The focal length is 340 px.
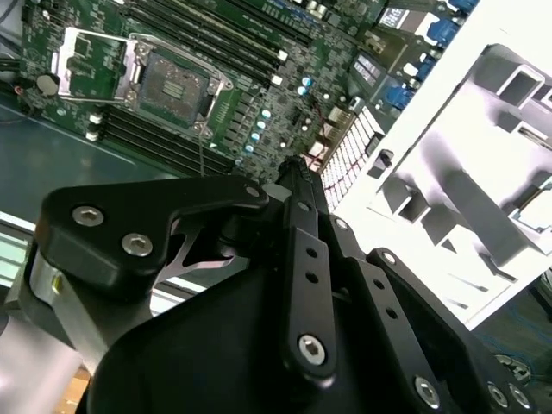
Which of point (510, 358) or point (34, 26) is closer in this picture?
point (34, 26)

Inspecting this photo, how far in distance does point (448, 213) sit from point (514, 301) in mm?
1640

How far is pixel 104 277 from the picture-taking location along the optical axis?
0.070 m

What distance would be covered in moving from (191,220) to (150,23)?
10.97 inches

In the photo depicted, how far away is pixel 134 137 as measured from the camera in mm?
360

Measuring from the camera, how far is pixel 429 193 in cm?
40.1

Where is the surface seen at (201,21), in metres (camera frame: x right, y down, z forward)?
(-0.065, -0.161, 0.300)

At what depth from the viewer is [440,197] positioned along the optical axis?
403mm

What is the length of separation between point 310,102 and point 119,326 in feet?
0.989

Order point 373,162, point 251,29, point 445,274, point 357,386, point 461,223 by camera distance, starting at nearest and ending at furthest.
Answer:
point 357,386 < point 373,162 < point 251,29 < point 461,223 < point 445,274

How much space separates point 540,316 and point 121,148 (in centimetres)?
209.9

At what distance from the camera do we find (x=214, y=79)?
1.070 feet

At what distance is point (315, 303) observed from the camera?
0.077m

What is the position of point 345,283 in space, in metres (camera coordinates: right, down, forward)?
(0.021, 0.024, 0.103)

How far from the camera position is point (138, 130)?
356 millimetres

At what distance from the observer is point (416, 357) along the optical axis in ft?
0.243

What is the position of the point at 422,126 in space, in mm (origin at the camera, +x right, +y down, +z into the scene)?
(83, -44, 192)

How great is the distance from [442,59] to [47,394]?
1.638 feet

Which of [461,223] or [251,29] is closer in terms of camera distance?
[251,29]

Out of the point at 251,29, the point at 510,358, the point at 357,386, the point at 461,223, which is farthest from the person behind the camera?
the point at 510,358

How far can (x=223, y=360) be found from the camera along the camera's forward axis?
0.208 feet

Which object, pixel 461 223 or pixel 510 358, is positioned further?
pixel 510 358
